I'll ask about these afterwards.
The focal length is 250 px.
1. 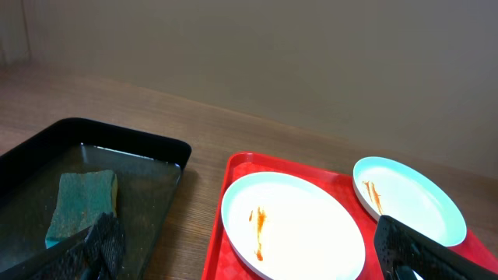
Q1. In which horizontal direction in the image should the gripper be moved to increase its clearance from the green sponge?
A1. right

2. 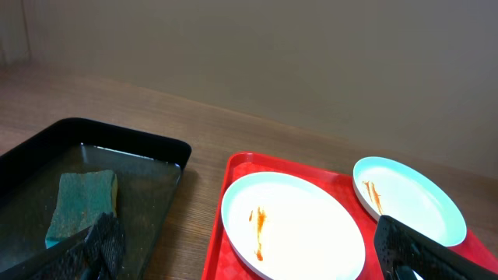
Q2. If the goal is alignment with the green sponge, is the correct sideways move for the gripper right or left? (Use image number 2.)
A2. left

